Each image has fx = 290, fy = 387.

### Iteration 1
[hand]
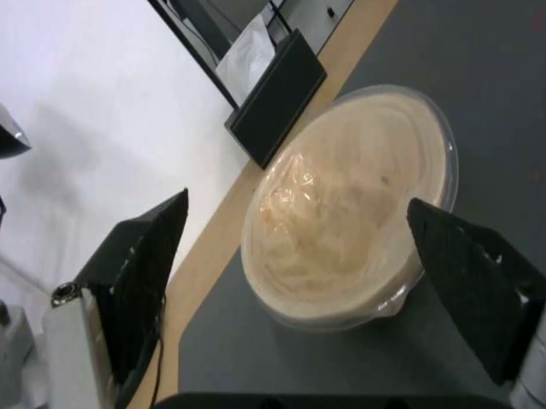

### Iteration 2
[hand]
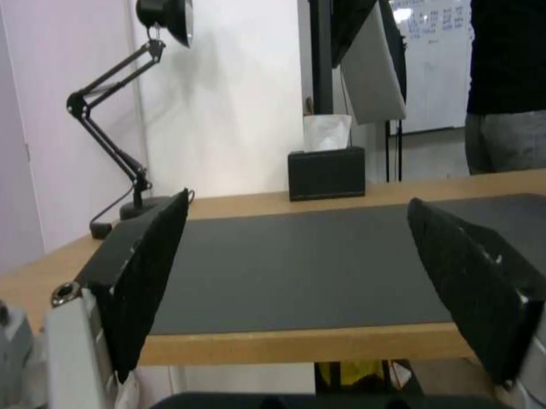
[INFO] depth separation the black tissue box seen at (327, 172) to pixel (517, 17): 25 cm
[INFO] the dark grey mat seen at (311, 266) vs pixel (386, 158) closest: The dark grey mat seen at (311, 266)
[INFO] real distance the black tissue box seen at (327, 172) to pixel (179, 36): 46 cm
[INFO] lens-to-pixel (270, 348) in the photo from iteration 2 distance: 28 cm
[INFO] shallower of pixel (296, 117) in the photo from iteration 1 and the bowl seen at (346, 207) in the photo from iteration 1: The bowl seen at (346, 207) in the photo from iteration 1
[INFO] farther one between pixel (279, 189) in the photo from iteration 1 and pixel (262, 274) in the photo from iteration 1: Pixel (279, 189) in the photo from iteration 1
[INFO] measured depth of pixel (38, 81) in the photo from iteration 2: 93 cm
